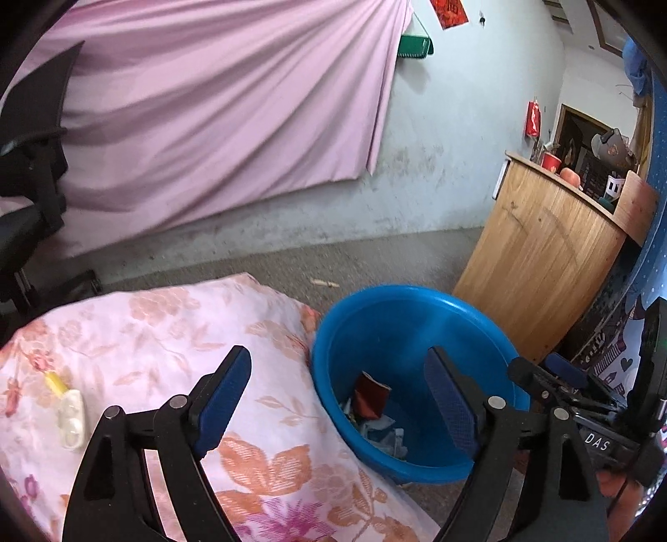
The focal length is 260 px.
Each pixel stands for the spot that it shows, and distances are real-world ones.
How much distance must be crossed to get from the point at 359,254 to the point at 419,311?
3.226 ft

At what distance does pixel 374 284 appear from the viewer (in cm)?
115.4

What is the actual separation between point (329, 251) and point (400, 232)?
0.574 metres

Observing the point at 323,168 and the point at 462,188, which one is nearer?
the point at 323,168

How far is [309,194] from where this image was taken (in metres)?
1.120

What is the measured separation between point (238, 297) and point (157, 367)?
10.7 cm

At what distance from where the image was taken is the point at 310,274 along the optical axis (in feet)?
3.689

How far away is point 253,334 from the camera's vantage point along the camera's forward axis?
0.207m

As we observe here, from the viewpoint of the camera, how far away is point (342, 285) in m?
1.108

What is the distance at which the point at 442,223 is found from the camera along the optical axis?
1.808 m

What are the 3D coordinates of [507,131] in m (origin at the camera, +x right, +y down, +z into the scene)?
(1.515, -1.305, 1.563)

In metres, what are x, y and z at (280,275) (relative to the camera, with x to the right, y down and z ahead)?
(-0.232, -0.025, 1.086)

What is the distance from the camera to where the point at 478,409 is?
0.065 meters

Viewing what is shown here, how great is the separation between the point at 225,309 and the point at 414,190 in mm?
1474

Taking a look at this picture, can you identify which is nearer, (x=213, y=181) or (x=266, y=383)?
(x=266, y=383)

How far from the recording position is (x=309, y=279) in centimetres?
110.0

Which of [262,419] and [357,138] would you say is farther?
[357,138]

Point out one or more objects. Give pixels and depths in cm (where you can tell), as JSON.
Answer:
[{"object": "floral cloth", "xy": [167, 334], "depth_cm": 18.8}, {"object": "pale blister pack", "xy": [73, 421]}]
